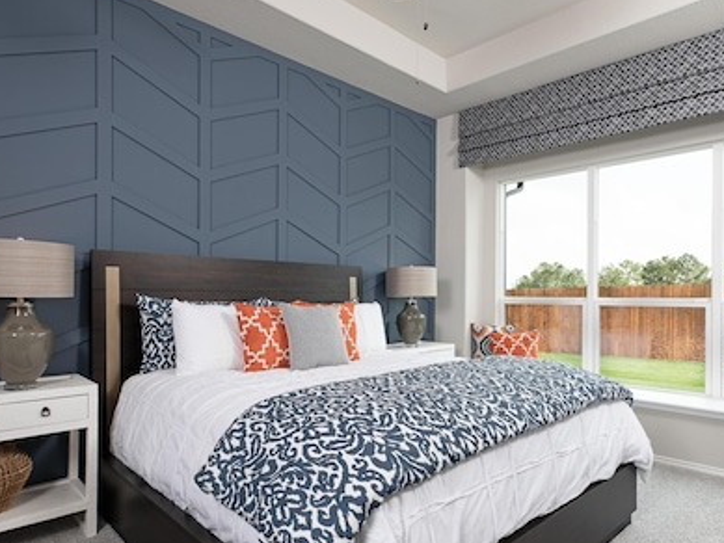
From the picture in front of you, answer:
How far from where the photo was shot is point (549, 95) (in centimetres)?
388

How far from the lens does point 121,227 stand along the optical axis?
2.76 metres

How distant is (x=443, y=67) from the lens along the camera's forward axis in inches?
160

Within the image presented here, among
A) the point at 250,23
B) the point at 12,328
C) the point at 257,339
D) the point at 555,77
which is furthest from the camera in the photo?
the point at 555,77

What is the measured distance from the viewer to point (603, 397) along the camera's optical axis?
2138 millimetres

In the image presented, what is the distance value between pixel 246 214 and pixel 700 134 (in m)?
3.14

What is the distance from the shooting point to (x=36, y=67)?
2517mm

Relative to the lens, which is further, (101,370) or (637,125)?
(637,125)

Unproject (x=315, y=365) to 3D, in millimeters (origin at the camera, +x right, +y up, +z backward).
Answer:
(-239, -494, -2506)

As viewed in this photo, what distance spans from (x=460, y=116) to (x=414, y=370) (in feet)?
9.95

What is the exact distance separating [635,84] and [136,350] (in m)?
3.60

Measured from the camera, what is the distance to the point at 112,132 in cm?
274

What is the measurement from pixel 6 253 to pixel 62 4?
1.42m

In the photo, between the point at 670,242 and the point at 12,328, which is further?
the point at 670,242

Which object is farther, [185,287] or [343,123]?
[343,123]

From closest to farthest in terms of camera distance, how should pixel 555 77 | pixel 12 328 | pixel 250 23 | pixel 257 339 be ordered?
pixel 12 328 → pixel 257 339 → pixel 250 23 → pixel 555 77

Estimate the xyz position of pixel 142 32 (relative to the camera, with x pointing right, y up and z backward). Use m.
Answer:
(-1.23, 1.32, -2.89)

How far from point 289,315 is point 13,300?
1325 millimetres

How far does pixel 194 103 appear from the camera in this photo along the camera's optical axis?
308cm

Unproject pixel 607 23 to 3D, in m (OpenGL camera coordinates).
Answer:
(1.51, 1.50, -3.16)

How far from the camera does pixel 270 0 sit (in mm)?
2931

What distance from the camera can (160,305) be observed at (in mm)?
2581

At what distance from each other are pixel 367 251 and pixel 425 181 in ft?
3.29
